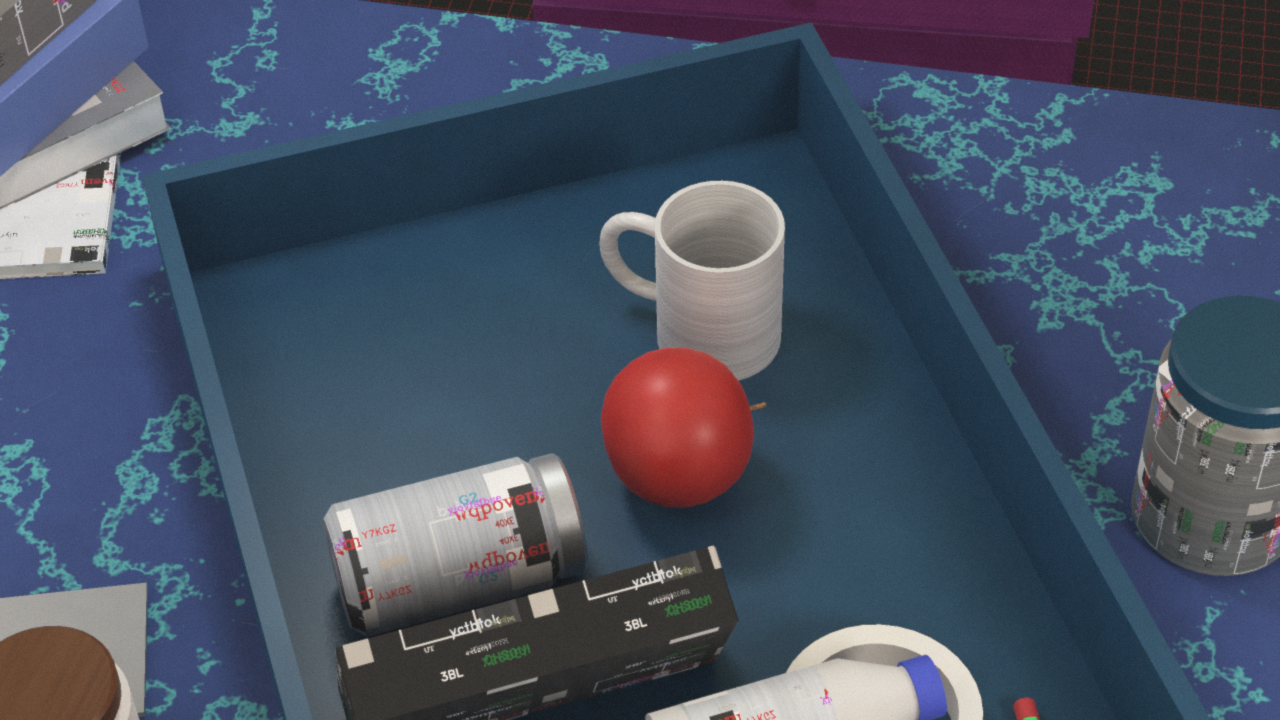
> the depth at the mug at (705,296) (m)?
1.29 metres.
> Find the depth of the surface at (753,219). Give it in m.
1.33 metres.
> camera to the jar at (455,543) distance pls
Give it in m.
1.20 metres.
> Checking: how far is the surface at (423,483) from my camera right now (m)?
1.22 metres.
